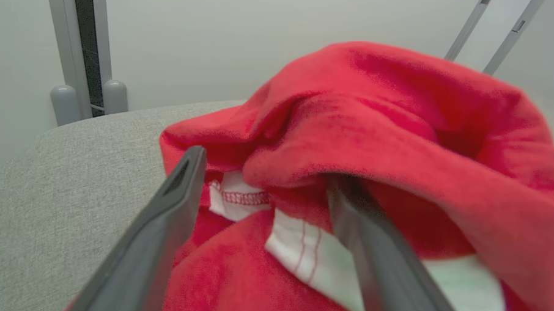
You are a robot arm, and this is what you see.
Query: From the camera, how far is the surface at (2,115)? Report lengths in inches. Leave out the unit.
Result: 17.9
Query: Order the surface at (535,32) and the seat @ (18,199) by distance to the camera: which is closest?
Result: seat @ (18,199)
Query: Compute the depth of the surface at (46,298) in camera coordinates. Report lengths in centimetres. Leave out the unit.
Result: 16.5
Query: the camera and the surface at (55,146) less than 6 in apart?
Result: No.
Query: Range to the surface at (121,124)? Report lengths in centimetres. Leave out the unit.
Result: 29.6
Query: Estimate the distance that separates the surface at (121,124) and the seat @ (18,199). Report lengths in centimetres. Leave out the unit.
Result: 10.9
